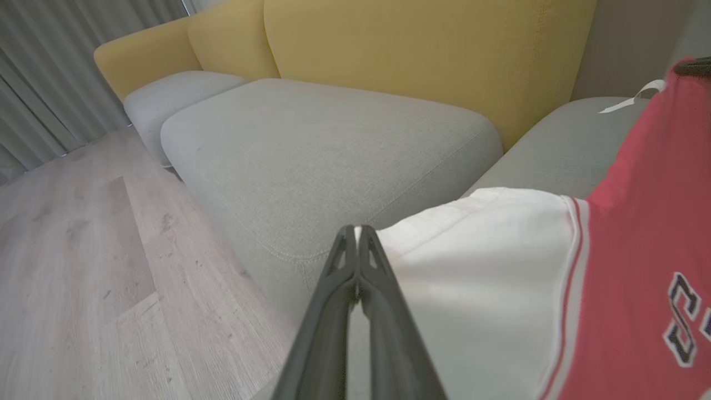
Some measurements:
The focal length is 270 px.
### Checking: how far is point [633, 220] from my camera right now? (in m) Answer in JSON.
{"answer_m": 0.255}

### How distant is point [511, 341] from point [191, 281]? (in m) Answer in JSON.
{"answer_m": 0.911}

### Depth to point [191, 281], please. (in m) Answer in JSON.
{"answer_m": 0.843}

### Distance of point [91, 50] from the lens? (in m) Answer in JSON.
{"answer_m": 2.116}

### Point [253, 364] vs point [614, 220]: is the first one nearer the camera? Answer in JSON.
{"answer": false}

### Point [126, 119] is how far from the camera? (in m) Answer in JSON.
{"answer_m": 2.447}

